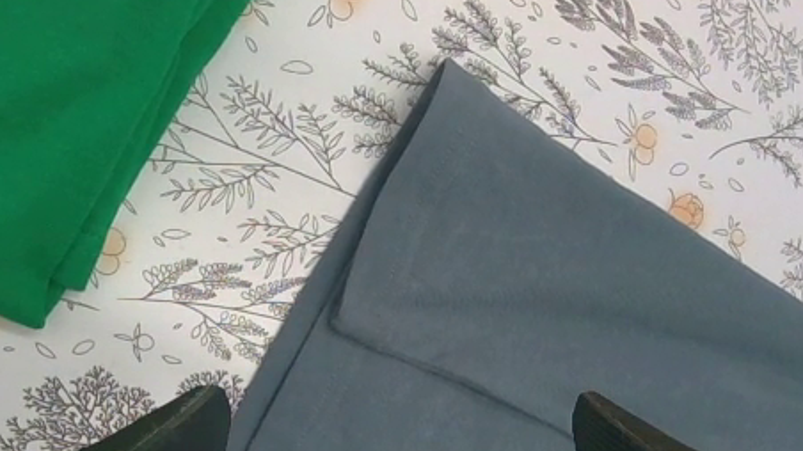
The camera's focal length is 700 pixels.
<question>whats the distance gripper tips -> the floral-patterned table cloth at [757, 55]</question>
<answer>27.1cm.</answer>
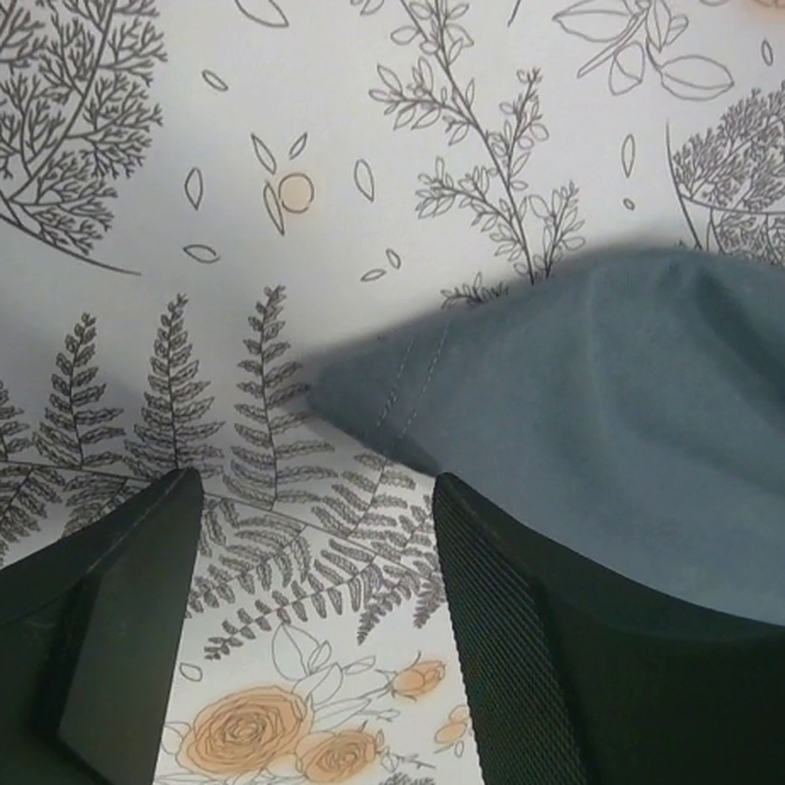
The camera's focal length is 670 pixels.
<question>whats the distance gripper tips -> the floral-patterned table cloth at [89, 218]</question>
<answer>7.2cm.</answer>
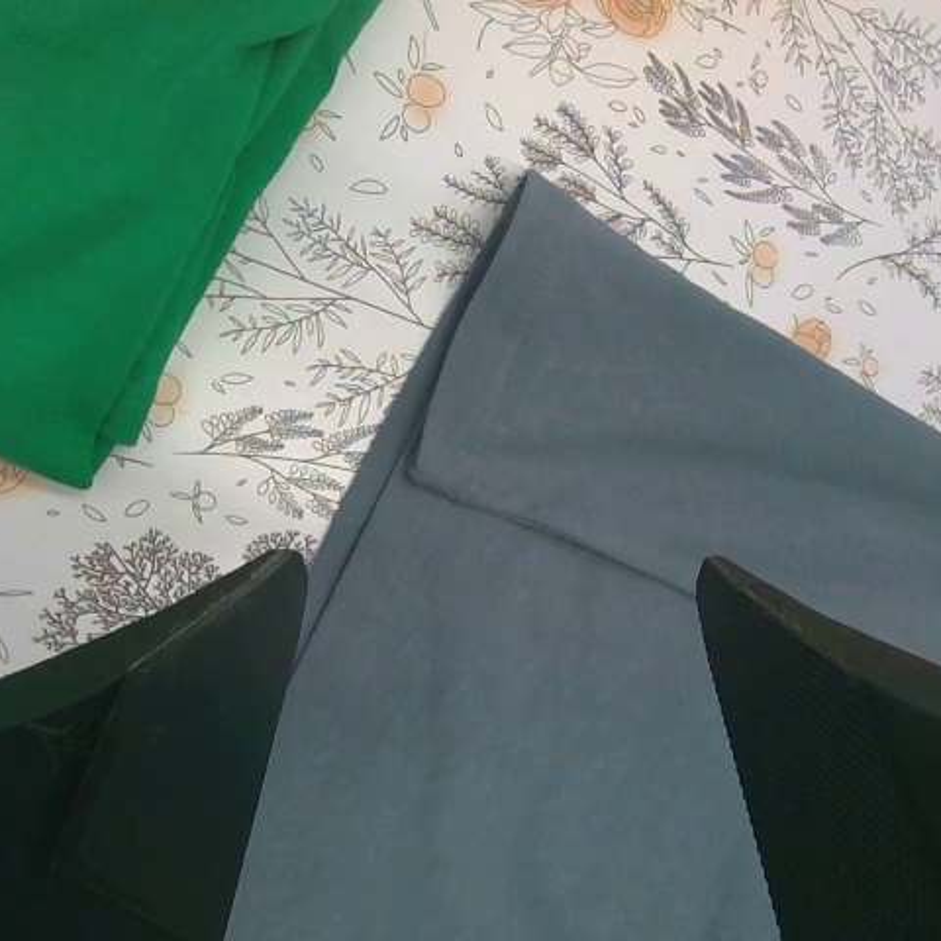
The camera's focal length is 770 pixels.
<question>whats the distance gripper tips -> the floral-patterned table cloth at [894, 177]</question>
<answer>26.6cm.</answer>
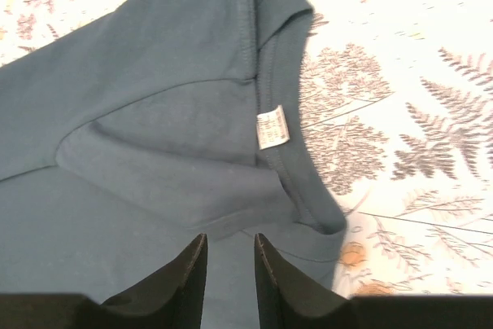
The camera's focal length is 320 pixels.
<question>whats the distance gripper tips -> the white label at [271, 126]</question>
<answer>12.0cm.</answer>
